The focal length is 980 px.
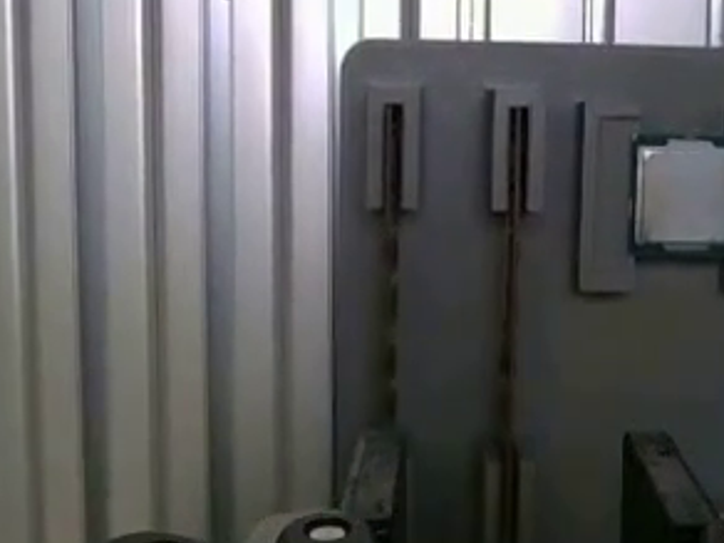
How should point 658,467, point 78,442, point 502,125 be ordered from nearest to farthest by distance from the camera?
point 658,467 < point 502,125 < point 78,442

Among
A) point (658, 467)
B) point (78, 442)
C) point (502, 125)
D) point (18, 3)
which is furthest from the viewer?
point (78, 442)

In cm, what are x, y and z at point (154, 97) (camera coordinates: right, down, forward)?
(-6.4, -5.4, 30.6)

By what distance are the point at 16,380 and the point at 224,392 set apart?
0.066m

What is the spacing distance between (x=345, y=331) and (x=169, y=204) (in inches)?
2.67

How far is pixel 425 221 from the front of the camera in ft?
0.982

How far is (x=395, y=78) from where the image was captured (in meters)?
0.292

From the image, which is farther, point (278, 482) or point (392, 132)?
point (278, 482)

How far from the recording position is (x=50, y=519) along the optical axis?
0.331 metres

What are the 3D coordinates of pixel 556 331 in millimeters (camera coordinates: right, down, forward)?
(61, 18, 305)

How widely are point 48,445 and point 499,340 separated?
0.148 m

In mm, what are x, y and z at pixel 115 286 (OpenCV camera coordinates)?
(-77, 4, 317)

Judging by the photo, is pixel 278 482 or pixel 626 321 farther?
pixel 278 482

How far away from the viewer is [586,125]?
286 millimetres

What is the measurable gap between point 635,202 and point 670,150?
19 mm

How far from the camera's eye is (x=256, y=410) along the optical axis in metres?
0.322

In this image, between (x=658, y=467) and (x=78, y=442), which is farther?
(x=78, y=442)

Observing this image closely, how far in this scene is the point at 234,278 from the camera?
1.034 ft

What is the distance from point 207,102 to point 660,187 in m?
0.141

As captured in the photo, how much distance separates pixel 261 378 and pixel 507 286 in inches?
3.31

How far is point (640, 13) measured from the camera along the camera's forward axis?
0.966 feet

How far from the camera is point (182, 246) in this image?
31.4 centimetres

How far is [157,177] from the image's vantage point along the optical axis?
1.020ft
